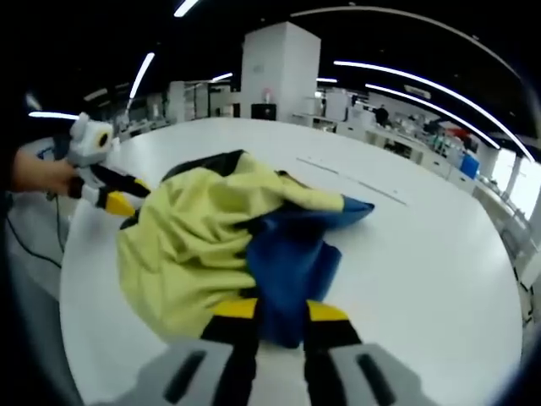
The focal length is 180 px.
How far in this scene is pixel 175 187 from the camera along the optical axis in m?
0.193

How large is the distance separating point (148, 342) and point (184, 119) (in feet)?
21.145

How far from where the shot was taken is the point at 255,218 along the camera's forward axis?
0.492ft

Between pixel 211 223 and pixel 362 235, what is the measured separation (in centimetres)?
18.4

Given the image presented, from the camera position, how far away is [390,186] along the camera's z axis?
36.5cm

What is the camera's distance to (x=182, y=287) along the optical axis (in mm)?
122

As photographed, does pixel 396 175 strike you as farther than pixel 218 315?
Yes

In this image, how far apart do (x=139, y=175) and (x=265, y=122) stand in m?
1.001

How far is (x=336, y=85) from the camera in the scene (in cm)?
493.1

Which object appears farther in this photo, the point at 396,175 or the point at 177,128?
the point at 177,128

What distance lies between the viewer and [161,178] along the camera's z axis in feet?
1.095

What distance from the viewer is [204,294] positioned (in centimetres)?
12.3

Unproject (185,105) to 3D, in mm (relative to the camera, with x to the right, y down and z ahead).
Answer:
(-3081, -3777, 4444)

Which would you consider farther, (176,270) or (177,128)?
(177,128)

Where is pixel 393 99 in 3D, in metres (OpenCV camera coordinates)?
(4.157, -4.308, 4.322)

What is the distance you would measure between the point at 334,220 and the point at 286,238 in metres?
0.066

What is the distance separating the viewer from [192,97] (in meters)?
4.453

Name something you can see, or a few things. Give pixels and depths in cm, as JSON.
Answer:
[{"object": "strip", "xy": [385, 194], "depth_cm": 32.6}, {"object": "garment", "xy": [190, 237], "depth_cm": 14.1}]
